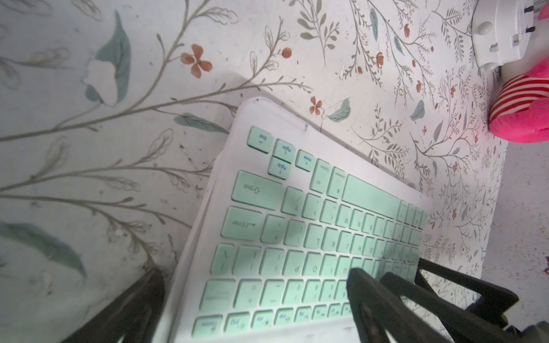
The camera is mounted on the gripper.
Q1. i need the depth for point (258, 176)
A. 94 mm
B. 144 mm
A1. A

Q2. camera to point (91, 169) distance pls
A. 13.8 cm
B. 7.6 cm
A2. B

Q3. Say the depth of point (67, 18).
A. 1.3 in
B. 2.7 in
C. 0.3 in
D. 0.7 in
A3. B

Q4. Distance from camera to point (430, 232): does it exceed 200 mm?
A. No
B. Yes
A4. B

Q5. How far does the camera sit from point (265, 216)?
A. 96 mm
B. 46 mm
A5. A

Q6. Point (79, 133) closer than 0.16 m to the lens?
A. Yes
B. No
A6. A

